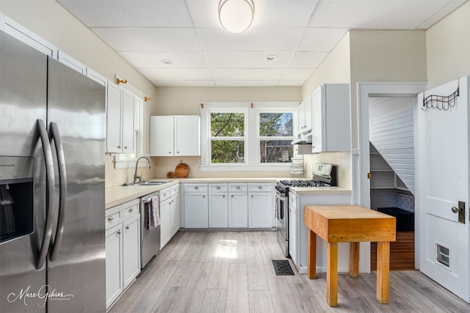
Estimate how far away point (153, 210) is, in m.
2.92
